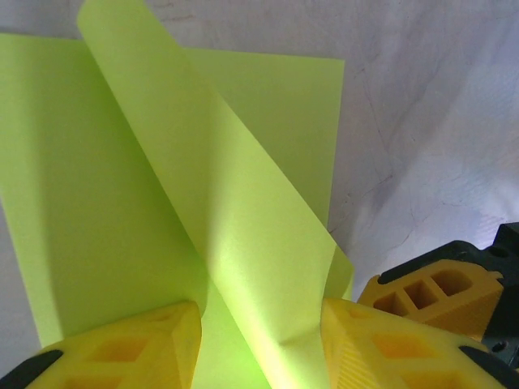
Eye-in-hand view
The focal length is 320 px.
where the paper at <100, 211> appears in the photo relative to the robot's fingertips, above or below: Above.
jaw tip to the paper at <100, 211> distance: 53 millimetres.
